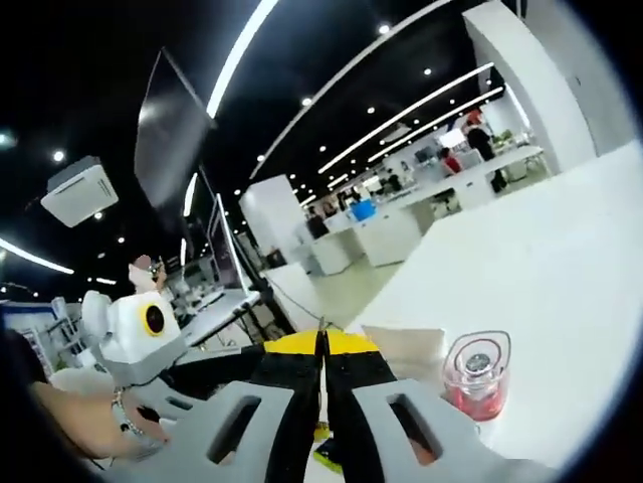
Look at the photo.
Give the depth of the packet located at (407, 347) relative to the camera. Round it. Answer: approx. 11 cm
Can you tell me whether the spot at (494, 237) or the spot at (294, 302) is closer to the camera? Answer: the spot at (494, 237)
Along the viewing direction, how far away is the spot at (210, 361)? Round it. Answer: approx. 13 cm
